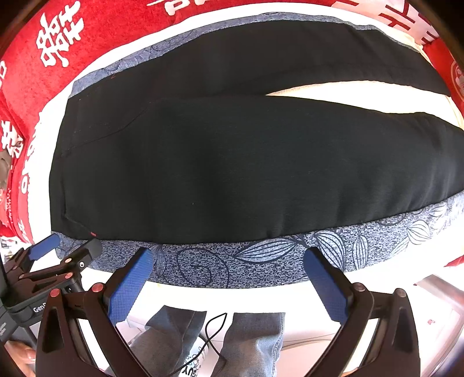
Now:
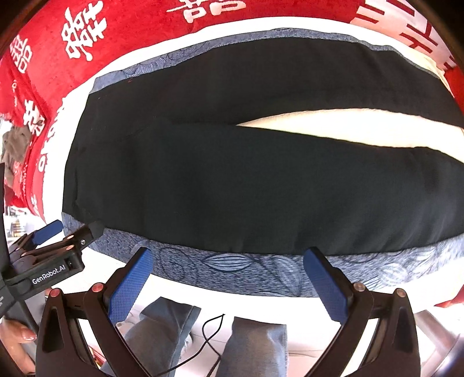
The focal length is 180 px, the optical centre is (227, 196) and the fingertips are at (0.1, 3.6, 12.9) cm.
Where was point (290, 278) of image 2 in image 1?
[333, 254]
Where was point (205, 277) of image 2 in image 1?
[238, 275]
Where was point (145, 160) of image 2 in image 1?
[145, 150]
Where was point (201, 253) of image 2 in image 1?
[233, 246]
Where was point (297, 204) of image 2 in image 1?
[334, 172]
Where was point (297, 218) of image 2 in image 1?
[337, 187]
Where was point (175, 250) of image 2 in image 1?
[198, 250]
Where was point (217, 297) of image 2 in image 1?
[254, 294]
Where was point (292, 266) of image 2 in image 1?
[335, 239]
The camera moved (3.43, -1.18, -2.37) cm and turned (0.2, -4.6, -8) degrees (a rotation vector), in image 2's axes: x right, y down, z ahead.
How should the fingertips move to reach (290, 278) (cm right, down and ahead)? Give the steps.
Match in image 1: (333, 254)
Lens distortion: too large to triangulate
Estimated depth: about 14.0 cm
Right of the camera: about 5.5 cm
Down from the camera: about 7.2 cm
From the fingertips = (right, down, depth) - fingertips = (5.5, 7.2, 14.0) - (0.1, 3.6, 12.9) = (5.4, 3.6, 1.1) cm
Between the fingers? no
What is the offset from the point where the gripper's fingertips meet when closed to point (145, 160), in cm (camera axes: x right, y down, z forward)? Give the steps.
Match in image 1: (145, 150)
Lens distortion: significant, but it mostly cancels in the depth
With the camera's turn undone = (145, 150) rotated by (-0.2, 4.6, 8) degrees = (169, 142)
Parallax in x = 169 - 145 = 24 px
Pixels from centre = 169 - 227 = -58 px
Depth = (focal length * move right - pixels from centre * move ahead) / parallax = (180 * 3.43 - (-58) * (-2.37)) / 24 = (617.4 - 137.46) / 24 = 479.94 / 24 = 20.0 cm
Right of the camera: about -10.0 cm
Down from the camera: about -4.5 cm
From the fingertips = (right, down, depth) - fingertips = (-10.0, -4.5, 20.0) - (0.1, 3.6, 12.9) = (-10.1, -8.1, 7.1) cm
Between the fingers? no
